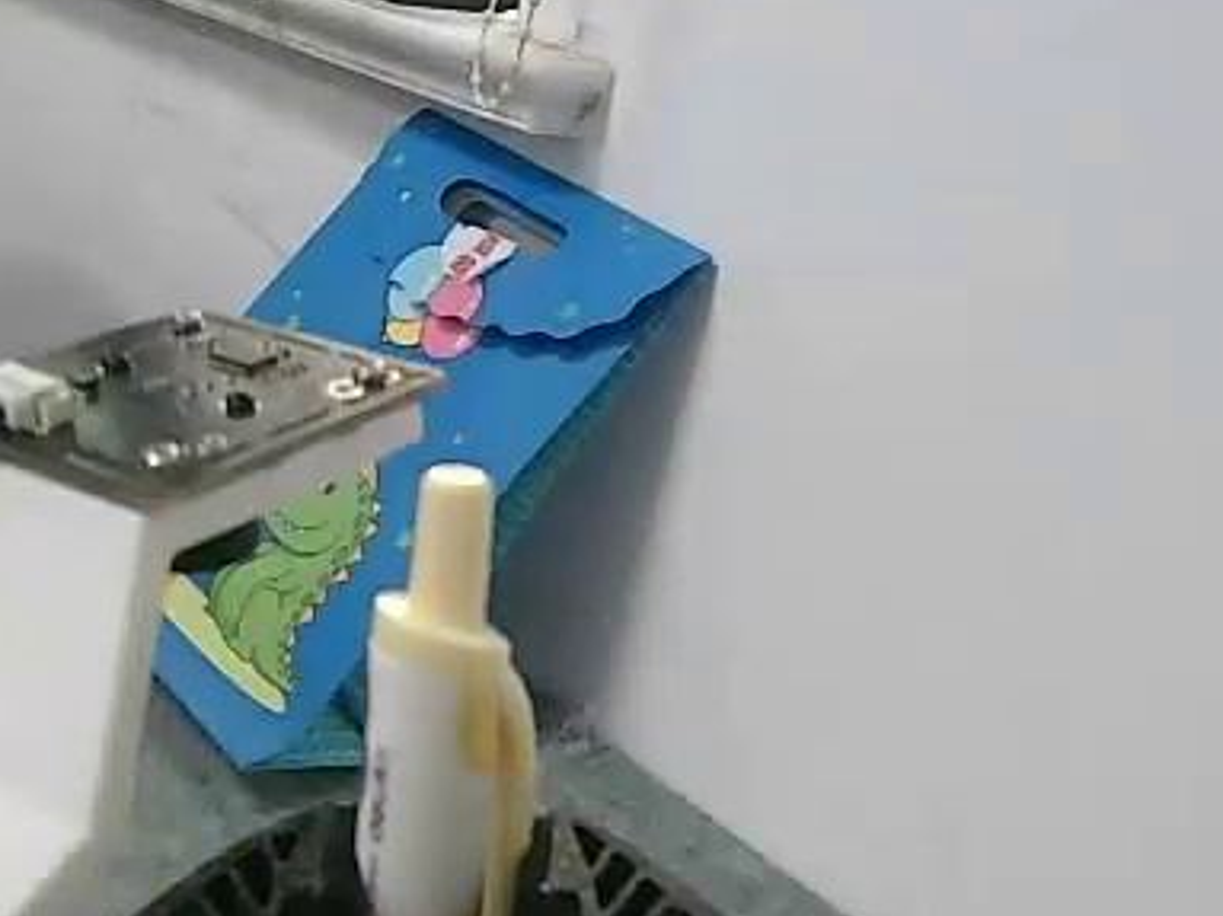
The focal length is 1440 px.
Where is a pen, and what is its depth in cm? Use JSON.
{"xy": [419, 863], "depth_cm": 11.6}
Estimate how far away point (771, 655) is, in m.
0.580
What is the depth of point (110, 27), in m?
0.870
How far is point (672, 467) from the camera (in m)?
0.601
